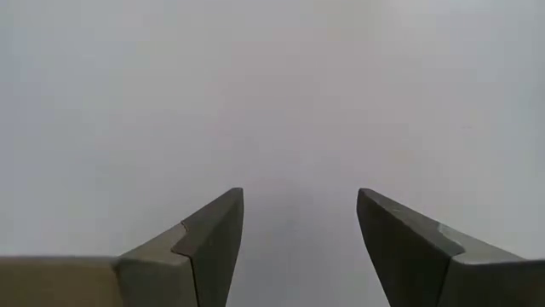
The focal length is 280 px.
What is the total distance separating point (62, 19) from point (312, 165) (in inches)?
6.20

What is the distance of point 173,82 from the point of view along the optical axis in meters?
0.145

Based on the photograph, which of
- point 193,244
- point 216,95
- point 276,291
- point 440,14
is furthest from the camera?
point 440,14

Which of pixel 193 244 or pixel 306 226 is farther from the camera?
pixel 306 226

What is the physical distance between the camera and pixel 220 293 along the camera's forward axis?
80mm

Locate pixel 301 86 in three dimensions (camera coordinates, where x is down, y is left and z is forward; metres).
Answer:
(-0.038, -0.015, 0.152)

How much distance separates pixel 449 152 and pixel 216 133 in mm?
120

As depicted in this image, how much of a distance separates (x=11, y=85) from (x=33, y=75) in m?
0.010

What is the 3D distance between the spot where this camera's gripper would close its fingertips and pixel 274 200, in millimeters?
19

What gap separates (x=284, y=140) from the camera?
0.137m

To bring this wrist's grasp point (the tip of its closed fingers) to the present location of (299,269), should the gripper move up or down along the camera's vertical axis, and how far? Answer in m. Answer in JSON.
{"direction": "down", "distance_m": 0.028}

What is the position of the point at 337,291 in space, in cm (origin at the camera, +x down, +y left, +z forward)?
(5.6, -2.6, 11.4)

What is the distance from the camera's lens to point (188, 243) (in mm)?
65

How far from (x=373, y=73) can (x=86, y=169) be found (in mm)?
156

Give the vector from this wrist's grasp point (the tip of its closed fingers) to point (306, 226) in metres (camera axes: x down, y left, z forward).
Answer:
(0.012, -0.004, 0.013)

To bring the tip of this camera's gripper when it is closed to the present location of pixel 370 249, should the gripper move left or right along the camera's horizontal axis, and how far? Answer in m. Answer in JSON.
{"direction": "right", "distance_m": 0.023}

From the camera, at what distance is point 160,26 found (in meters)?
0.158

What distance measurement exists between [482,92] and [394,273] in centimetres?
13.8

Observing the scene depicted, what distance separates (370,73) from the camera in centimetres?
16.0

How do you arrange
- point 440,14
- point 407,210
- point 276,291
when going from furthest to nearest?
point 440,14
point 276,291
point 407,210

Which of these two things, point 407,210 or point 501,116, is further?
point 501,116

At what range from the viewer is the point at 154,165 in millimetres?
126

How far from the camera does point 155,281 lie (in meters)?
0.045

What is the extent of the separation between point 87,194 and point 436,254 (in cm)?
13.0

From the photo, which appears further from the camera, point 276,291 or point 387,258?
point 276,291

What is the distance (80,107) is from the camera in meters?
0.132

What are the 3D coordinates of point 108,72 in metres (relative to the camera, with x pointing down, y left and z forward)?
(-0.043, 0.086, 0.141)
